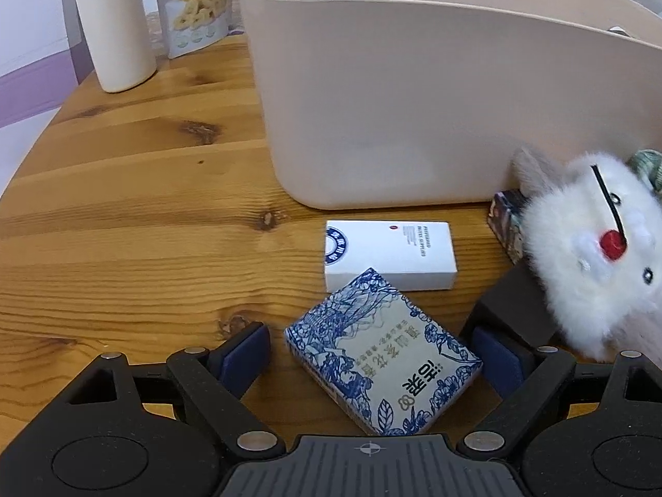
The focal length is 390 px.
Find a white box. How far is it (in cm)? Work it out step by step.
Location: (411, 253)
Opposite edges: (325, 256), (454, 256)
Size in the image = 454 - 325 = 129 px
Actual size ≈ 5.9 cm
Depth = focal length * actual size / size in the image = 390 * 5.9 / 129 = 17.8 cm
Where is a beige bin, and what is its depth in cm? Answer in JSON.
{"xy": [405, 64], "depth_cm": 13.1}
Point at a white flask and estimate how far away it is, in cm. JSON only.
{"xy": [113, 11], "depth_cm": 24.1}
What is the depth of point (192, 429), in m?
0.06
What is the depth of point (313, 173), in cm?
17.8
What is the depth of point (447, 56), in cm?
12.9
